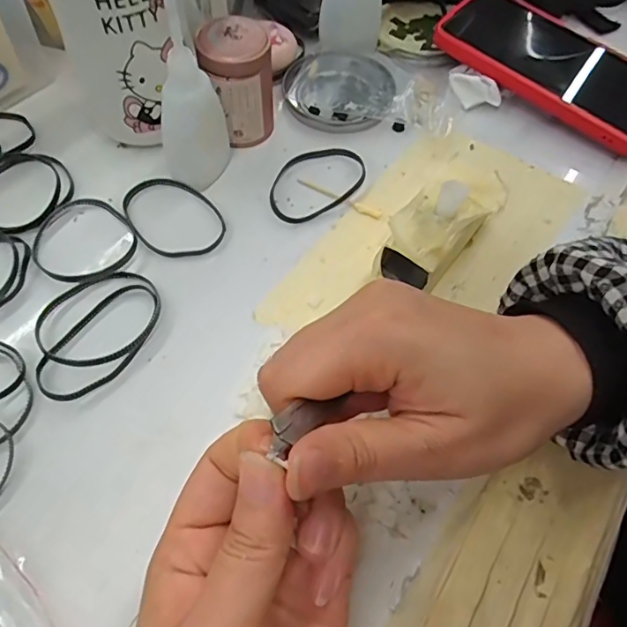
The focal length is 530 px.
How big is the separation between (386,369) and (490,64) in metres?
0.29

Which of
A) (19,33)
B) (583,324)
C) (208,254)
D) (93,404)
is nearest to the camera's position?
(583,324)

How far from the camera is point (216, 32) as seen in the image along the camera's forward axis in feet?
1.02

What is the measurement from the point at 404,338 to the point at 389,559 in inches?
4.51

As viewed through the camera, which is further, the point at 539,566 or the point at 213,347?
the point at 213,347

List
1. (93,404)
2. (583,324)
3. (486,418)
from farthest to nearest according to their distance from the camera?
1. (93,404)
2. (583,324)
3. (486,418)

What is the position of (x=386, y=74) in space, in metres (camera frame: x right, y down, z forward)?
(0.054, -0.175, 0.386)

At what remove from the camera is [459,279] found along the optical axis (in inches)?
12.05

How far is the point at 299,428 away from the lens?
0.561 feet

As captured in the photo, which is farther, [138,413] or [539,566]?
[138,413]

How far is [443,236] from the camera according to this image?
0.28 m

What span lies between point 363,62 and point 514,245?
0.609 ft

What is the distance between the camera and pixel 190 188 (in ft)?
1.08

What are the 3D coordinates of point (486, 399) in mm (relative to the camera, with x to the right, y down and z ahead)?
(56, 28, 174)

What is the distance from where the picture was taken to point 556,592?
225 mm

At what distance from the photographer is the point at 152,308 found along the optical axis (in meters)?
0.28

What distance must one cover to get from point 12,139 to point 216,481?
0.972 ft

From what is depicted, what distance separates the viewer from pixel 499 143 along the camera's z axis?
38.3 centimetres

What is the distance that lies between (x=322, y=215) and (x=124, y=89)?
13.7 cm

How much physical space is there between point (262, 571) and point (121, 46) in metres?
0.27

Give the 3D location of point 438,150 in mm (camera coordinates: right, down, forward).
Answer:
(83, -108, 351)

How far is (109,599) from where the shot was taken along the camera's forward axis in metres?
0.22

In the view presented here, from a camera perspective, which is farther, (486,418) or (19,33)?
(19,33)
